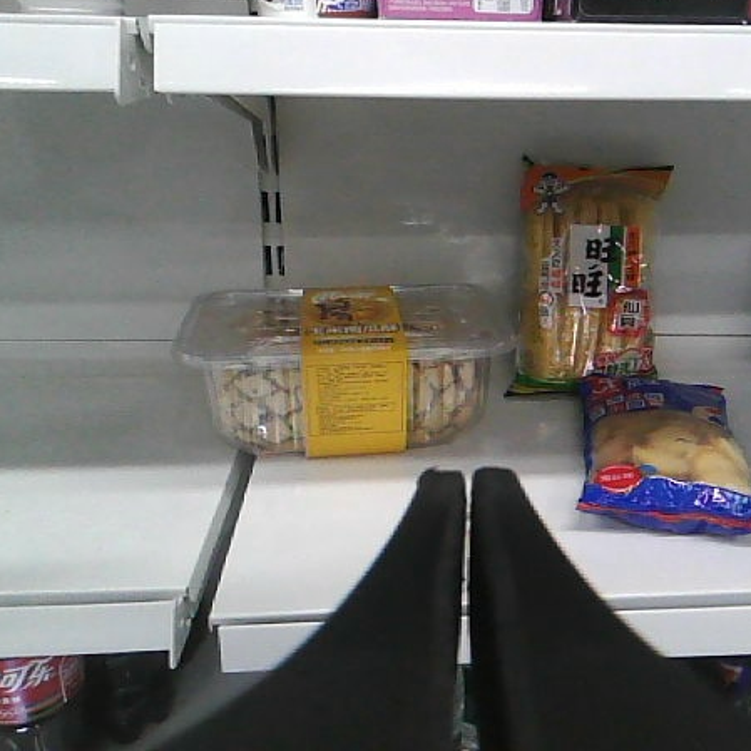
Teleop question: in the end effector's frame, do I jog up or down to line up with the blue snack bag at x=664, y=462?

down

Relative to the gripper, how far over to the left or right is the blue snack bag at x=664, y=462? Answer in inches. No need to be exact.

right: 5 inches

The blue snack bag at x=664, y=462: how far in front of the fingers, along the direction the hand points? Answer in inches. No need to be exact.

approximately 14 inches

